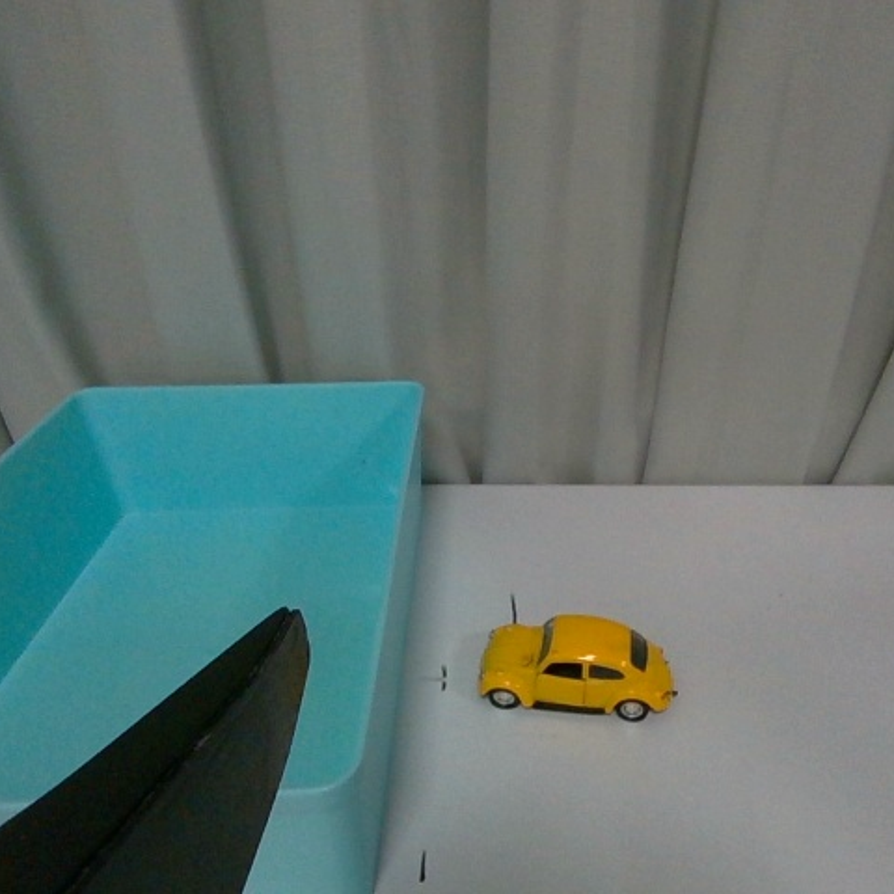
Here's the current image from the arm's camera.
For the arm to point straight at the toy at (580, 662), its up/down shift in the gripper's own frame is 0.217 metres down.
Along the gripper's pointing direction, the toy at (580, 662) lies ahead of the fingertips by 0.206 metres.
